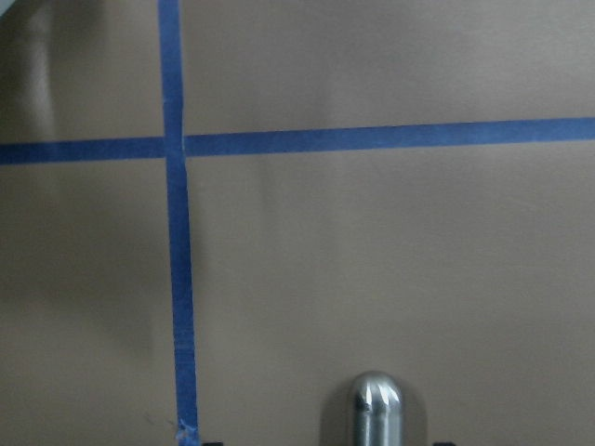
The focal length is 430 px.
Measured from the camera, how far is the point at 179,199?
0.199 meters

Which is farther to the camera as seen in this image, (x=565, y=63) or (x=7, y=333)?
(x=7, y=333)

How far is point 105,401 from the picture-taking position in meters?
0.205

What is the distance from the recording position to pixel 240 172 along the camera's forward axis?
19.7cm

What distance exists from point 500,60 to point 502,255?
0.085 meters

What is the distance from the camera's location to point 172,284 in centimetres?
20.1

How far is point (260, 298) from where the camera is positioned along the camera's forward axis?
0.651ft

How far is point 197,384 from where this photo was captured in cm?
20.2

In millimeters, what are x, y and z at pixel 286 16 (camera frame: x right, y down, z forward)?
(-5, -93, 193)

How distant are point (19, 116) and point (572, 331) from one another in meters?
0.271

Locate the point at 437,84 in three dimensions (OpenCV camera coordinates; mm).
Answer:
(61, -62, 190)

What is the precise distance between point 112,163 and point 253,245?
0.076 meters

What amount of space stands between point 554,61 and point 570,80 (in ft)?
0.035

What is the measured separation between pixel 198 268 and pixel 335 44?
0.119 metres

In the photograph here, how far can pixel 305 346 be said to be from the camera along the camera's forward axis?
0.649 ft

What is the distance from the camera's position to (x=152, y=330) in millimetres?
202

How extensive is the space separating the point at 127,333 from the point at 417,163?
155 mm

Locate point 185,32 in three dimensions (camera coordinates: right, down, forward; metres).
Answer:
(-0.051, -0.087, 0.196)

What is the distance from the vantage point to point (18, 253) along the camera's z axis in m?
0.205
